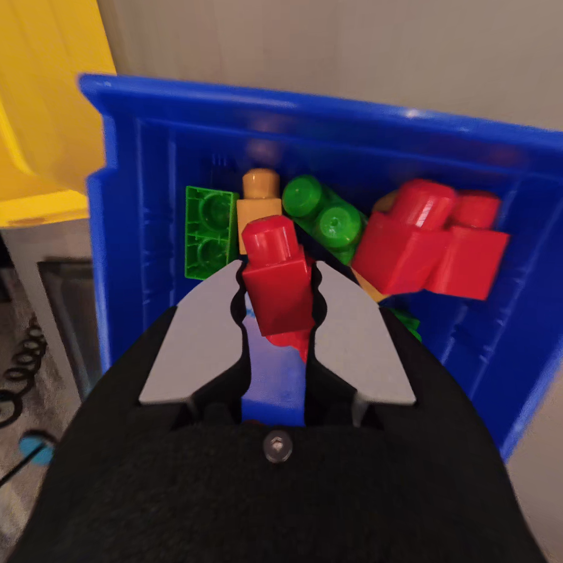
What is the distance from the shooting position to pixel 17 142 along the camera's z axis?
0.316 feet

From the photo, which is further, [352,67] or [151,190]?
[352,67]

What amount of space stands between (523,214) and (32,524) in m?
0.205

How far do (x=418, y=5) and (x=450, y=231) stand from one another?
0.497ft

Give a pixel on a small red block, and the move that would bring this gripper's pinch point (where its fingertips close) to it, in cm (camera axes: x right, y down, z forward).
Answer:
(275,283), offset (-0.2, 1.0, -3.0)

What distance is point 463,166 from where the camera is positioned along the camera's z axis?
10.9cm

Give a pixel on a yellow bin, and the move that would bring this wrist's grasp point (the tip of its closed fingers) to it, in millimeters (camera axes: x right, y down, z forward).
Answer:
(42, 122), offset (-109, -64, -34)

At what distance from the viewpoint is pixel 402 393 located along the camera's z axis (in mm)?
63

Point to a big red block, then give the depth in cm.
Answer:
(426,240), 11.6 cm

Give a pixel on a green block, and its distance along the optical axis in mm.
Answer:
(210, 231), 171 mm

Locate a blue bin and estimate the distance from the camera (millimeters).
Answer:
(335, 122), 89 millimeters

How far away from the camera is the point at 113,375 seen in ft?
0.219

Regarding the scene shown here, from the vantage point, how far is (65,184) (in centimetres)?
11.6

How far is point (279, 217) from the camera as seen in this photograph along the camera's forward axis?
118 mm

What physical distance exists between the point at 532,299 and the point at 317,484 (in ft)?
0.452

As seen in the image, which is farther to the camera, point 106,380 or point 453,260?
point 453,260

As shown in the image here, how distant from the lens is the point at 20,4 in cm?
10.5

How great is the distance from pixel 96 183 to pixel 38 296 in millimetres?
219

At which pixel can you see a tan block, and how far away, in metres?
(260,194), 0.161 metres

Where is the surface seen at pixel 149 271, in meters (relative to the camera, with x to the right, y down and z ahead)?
(-0.078, -0.006, 0.139)

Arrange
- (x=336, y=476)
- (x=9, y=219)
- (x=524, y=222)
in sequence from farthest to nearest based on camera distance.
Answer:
(x=9, y=219), (x=524, y=222), (x=336, y=476)

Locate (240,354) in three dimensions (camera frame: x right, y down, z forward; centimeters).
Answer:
(-1.3, 2.2, 7.3)

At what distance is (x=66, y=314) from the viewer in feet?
0.760
